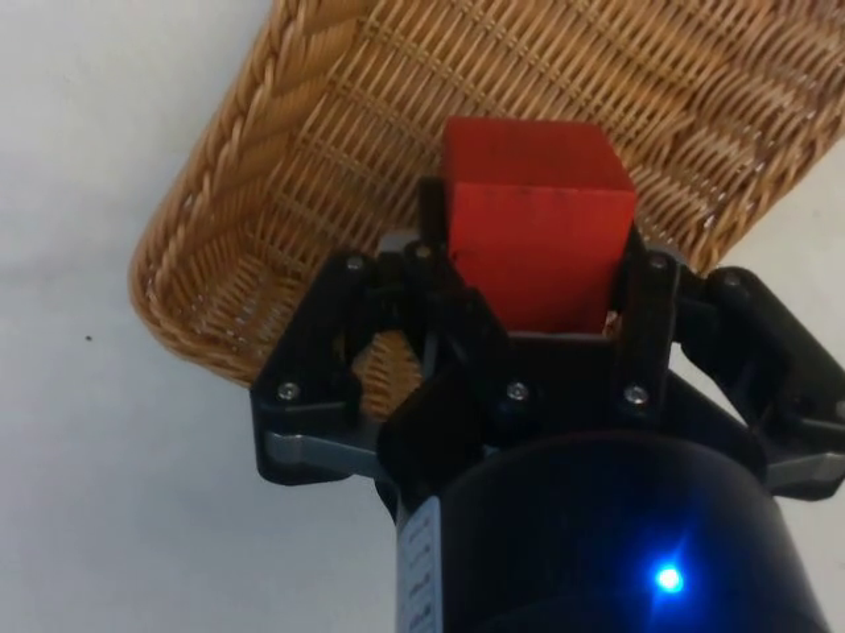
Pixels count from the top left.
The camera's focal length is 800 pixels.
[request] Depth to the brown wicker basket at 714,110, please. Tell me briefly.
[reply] That's 12.6 inches.
